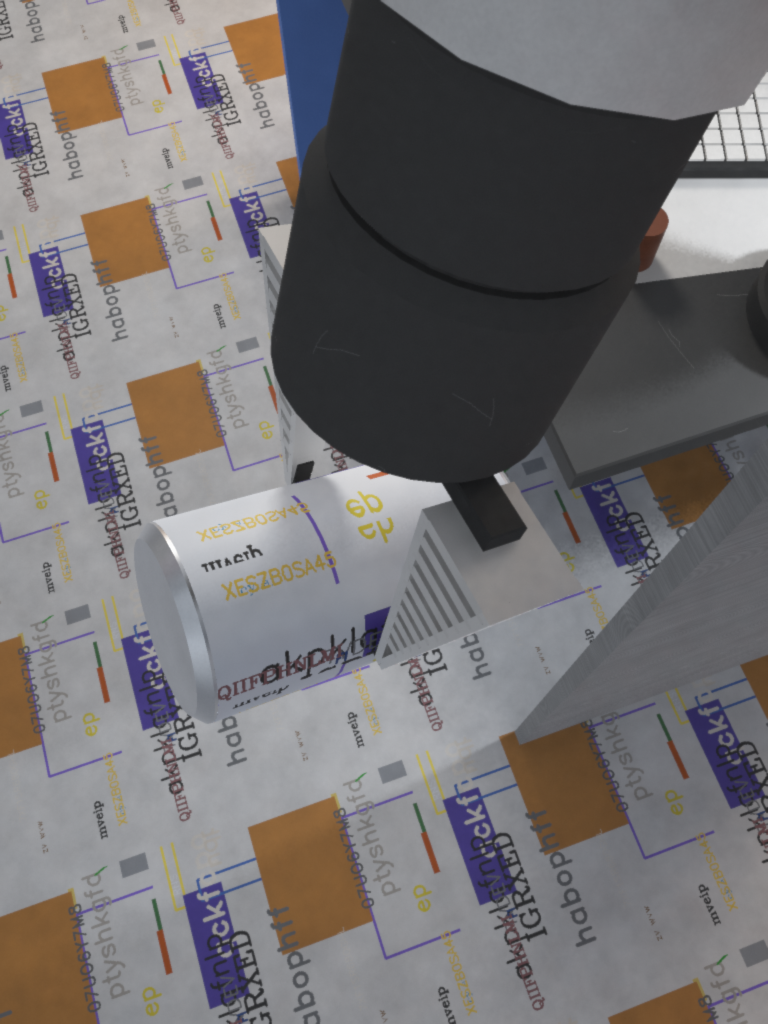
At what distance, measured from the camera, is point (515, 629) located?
4.422ft

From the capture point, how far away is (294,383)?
200 mm

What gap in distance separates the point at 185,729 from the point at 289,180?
1.018 metres

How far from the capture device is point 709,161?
83.2cm

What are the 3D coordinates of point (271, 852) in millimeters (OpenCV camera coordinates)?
(-155, 470, 1232)

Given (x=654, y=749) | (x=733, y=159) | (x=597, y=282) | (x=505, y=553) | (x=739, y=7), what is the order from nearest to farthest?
(x=739, y=7)
(x=597, y=282)
(x=505, y=553)
(x=733, y=159)
(x=654, y=749)

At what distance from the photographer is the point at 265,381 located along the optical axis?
1513 mm

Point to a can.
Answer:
(277, 586)

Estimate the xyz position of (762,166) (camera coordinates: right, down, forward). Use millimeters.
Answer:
(352, -321, 830)

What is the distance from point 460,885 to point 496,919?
2.48 inches

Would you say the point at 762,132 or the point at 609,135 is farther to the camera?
the point at 762,132

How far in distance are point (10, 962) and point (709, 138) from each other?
1289 millimetres

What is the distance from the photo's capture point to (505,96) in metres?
0.132

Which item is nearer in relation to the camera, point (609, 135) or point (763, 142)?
point (609, 135)

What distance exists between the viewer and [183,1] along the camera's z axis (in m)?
1.856

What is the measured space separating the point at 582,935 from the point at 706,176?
3.112 feet

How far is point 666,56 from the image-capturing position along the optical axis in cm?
12.3

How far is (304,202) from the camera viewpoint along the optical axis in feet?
0.572
